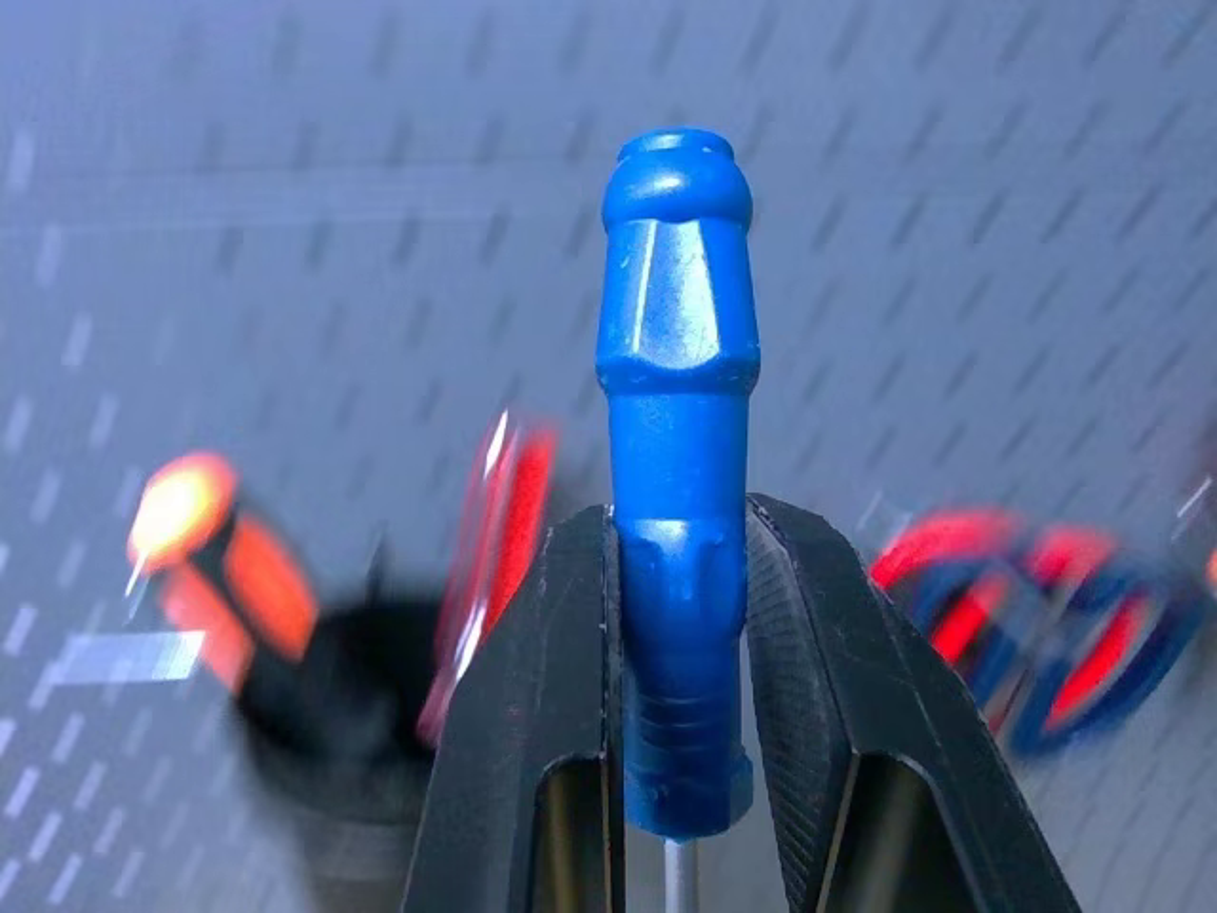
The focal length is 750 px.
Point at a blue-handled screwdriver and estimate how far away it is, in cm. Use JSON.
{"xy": [677, 554], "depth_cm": 9.0}
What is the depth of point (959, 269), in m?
0.263
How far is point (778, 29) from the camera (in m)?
0.226
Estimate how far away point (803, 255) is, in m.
0.254
